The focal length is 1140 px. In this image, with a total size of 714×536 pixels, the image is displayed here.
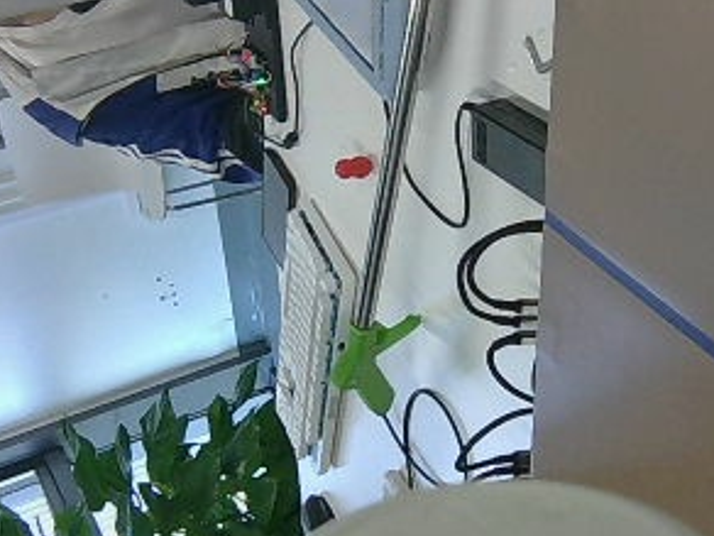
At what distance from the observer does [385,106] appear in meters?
1.046

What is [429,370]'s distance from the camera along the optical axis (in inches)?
45.39

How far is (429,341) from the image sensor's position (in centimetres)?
113.1

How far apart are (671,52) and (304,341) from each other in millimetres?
889

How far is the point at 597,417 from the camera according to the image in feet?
2.383

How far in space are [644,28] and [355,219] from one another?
64.7cm

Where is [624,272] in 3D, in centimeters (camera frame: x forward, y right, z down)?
(65.2, 15.5, 0.3)

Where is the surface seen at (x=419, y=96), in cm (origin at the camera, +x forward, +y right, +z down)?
(97.8, 5.4, -14.7)

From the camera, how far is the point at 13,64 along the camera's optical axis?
5.145ft

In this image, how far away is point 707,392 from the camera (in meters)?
0.612

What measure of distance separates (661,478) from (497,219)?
30.2 cm

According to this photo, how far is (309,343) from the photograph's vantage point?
1372 millimetres

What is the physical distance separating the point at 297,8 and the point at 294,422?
62.9 cm

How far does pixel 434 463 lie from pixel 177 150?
27.40 inches

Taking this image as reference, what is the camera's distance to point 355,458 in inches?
57.45

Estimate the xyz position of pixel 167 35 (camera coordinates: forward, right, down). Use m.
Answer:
(1.574, -0.258, -0.317)

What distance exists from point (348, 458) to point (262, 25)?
0.578 metres

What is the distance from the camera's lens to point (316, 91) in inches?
46.76
